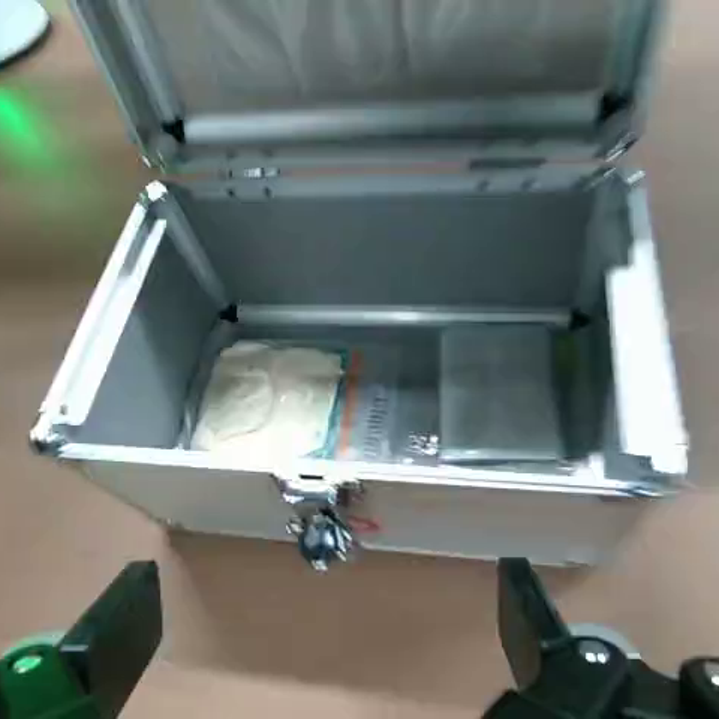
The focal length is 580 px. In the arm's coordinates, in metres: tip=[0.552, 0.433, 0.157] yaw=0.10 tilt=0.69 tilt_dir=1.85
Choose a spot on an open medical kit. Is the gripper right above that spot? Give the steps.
Open medical kit: at (522, 516)
Spot straight below the gripper: (399, 638)
Offset right in the picture ≈ 0.059 m
Offset up in the picture ≈ 0.032 m
Picture right, in the arm's axes = (cos(yaw), sin(yaw)) = (cos(0.10), sin(0.10)) = (0.995, 0.100)
Picture up, in the arm's axes = (-sin(yaw), cos(yaw)) = (-0.100, 0.995)
Move = offset right × picture right + offset up × picture up = 0.059 × (0.995, 0.100) + 0.032 × (-0.100, 0.995) = (0.056, 0.038) m
New position = tip + move = (0.552, 0.433) + (0.056, 0.038) = (0.608, 0.471) m
Distance to move = √(0.056² + 0.038²) = 0.068 m
Lined up (within 0.02 m)? 0.068 ≥ 0.02, so no
